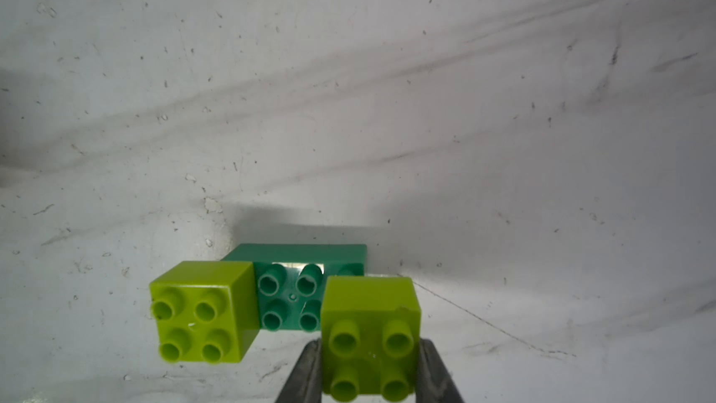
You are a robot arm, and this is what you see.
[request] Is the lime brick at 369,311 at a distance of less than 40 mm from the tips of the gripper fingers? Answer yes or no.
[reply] Yes.
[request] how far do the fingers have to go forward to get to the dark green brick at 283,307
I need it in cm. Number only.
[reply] 2.5
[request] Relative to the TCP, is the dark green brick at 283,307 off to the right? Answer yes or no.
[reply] No.
